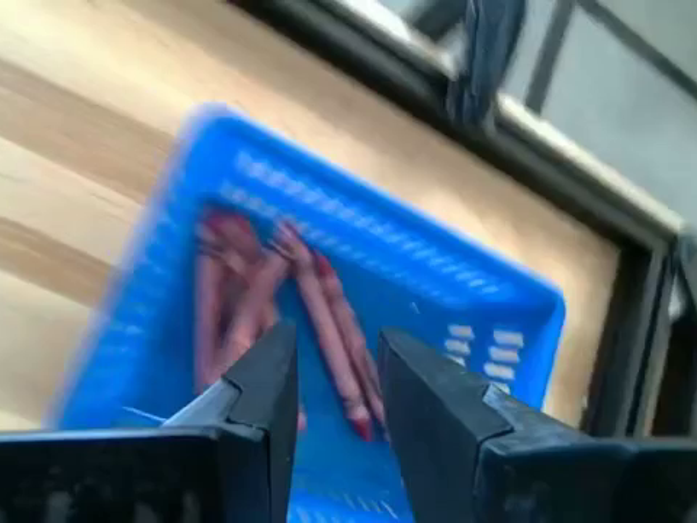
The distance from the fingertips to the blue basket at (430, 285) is 11.0 centimetres.
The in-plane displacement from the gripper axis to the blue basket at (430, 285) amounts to 4.5 centimetres right and 2.8 centimetres down.
